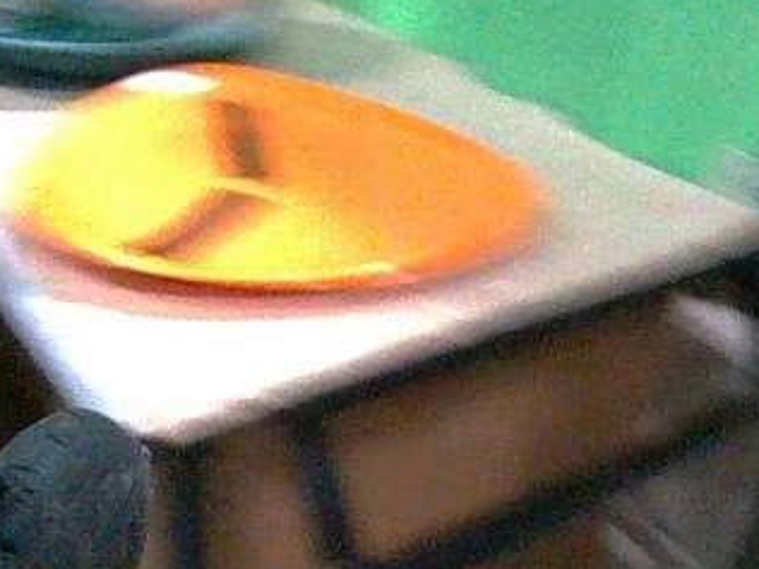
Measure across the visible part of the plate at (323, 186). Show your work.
Real size: about 21.8 cm
Endpoints: (39, 150), (542, 215)
Size in the image = sqrt((542 - 39)^2 + (215 - 150)^2) = 507 px
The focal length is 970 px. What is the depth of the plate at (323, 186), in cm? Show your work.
Distance from the camera = focal length * real size / size in the image = 970 * 21.8 / 507 = 41.7 cm
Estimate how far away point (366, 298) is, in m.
0.36
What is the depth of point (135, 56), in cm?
49.8
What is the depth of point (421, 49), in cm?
63.7
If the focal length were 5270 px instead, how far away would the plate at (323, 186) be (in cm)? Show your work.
Distance from the camera = focal length * real size / size in the image = 5270 * 21.8 / 507 = 226.6 cm
